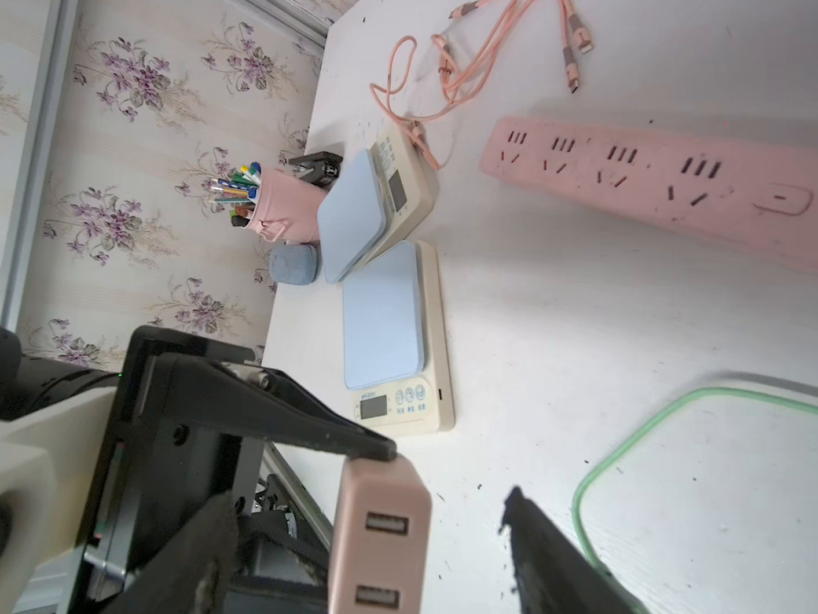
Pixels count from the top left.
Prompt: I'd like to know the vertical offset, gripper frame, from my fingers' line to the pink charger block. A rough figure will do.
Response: 20 mm down

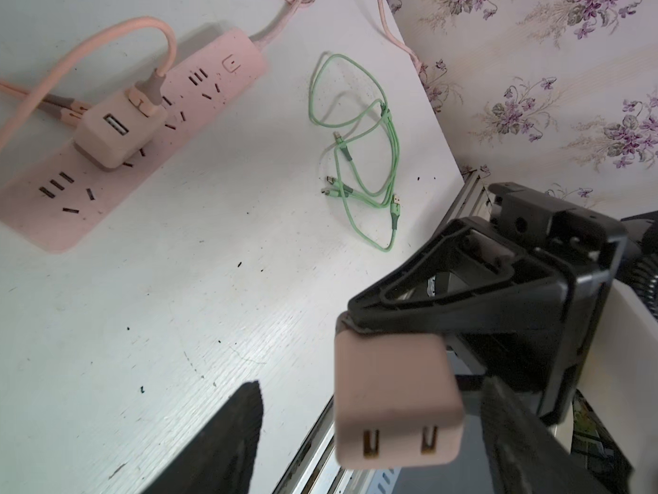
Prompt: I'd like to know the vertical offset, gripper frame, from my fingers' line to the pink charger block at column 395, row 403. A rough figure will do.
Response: 8 mm down

